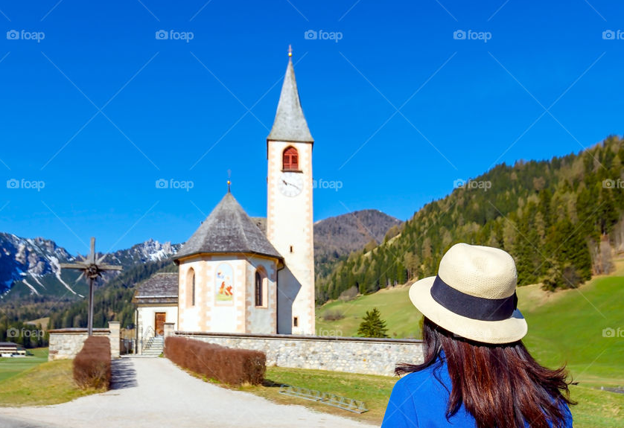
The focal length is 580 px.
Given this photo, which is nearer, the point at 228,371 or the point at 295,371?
the point at 228,371

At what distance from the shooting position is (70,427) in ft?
43.0

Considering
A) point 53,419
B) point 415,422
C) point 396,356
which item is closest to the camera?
point 415,422

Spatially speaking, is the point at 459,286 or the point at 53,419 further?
the point at 53,419

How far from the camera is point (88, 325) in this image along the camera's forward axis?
24948 mm

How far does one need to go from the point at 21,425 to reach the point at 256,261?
24055mm

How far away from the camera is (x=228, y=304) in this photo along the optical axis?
3561cm

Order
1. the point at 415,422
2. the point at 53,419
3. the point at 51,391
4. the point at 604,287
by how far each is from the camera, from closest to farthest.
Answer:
the point at 415,422 < the point at 53,419 < the point at 51,391 < the point at 604,287

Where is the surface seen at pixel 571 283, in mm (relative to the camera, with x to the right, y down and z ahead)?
(29772, 7940, 67134)

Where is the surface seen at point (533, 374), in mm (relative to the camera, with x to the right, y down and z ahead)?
(974, 707, 2576)

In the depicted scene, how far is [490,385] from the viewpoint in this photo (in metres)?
2.49

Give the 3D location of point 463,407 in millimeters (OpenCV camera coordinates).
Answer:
(633, 809, 2449)

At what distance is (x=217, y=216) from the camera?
128 feet

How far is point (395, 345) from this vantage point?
26.3 m

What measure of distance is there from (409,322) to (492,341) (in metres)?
72.1

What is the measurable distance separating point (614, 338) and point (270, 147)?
32.2 meters

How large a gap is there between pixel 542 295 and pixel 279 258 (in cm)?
3983

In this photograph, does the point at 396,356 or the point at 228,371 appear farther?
the point at 396,356

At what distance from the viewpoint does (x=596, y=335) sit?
5023 centimetres

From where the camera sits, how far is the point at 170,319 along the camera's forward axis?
143ft

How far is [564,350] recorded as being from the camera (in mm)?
48502

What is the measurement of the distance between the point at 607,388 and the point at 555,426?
30316mm

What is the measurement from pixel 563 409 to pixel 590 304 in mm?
64078
